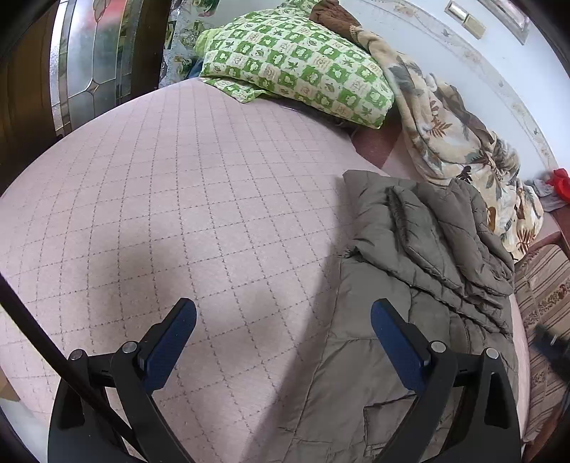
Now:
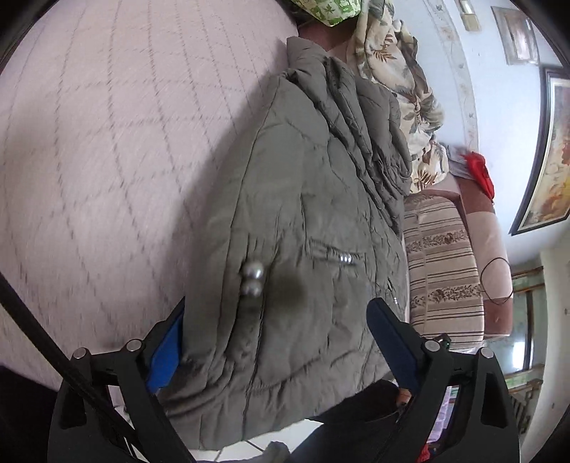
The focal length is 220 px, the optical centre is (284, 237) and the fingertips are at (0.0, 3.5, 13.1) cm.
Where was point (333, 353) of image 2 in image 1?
out of view
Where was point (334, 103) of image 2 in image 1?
[408, 260]
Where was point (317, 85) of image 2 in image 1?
[384, 253]
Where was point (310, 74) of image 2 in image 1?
[373, 243]
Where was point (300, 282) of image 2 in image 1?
out of view
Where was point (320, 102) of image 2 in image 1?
[392, 271]
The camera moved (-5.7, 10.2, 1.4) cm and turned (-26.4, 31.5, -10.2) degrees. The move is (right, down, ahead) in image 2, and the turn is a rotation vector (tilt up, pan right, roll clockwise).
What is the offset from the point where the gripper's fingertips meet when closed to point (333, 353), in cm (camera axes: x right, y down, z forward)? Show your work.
In image 1: out of view, so can't triangulate
Estimated depth ≈ 16.1 cm
Right of the camera ≈ 4.1 cm
Down from the camera ≈ 9.6 cm
From the fingertips = (right, down, depth) - fingertips = (4.1, 9.6, 16.1) - (0.0, 3.5, 13.1) = (4.1, 6.1, 3.0) cm
Between the fingers? no
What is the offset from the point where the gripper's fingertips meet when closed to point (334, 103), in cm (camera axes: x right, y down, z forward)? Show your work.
In image 1: (408, 260)
Lens distortion: too large to triangulate
Estimated depth ≈ 24.5 cm
Right of the camera ≈ 6.7 cm
Down from the camera ≈ -17.8 cm
From the fingertips = (right, down, depth) - fingertips = (6.7, -17.8, 24.5) - (0.0, 3.5, 13.1) = (6.7, -21.3, 11.4) cm
Between the fingers? no
